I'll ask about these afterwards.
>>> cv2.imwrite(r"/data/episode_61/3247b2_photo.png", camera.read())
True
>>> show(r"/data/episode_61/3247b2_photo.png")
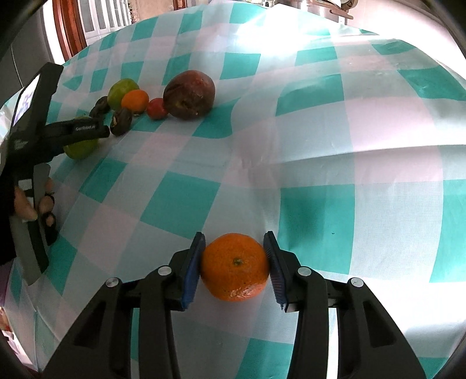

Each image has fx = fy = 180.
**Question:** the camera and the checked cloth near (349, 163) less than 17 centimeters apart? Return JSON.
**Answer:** {"result": true}

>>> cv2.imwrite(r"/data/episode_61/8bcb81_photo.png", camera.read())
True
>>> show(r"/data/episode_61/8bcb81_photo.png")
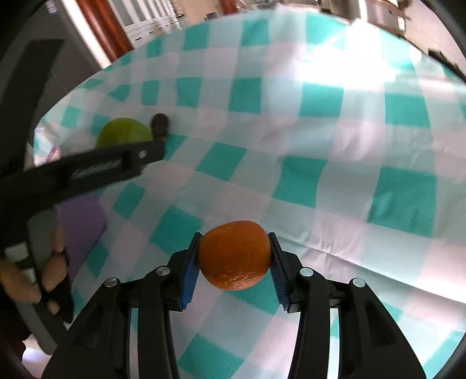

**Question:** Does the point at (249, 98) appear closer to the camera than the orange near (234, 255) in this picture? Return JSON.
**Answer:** {"result": false}

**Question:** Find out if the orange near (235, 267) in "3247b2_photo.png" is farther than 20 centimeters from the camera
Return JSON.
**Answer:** {"result": false}

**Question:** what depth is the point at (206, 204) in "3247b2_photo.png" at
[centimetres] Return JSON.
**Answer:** {"result_cm": 14.1}

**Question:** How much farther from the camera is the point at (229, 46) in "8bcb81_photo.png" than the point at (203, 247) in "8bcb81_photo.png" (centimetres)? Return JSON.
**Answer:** {"result_cm": 12.1}

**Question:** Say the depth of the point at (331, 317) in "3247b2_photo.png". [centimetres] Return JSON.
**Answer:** {"result_cm": 8.0}

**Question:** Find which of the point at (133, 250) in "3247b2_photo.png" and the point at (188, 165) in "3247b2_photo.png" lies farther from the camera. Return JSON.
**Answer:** {"result": "point at (188, 165) in \"3247b2_photo.png\""}

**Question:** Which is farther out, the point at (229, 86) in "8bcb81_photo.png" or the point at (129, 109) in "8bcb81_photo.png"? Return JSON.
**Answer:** {"result": "point at (129, 109) in \"8bcb81_photo.png\""}

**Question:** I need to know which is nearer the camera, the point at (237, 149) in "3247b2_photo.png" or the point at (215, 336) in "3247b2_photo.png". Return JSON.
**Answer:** {"result": "point at (215, 336) in \"3247b2_photo.png\""}

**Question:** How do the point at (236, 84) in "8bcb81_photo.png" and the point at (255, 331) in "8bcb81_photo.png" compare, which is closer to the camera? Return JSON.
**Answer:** {"result": "point at (255, 331) in \"8bcb81_photo.png\""}

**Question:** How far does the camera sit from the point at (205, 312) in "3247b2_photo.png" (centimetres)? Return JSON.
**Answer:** {"result_cm": 9.7}

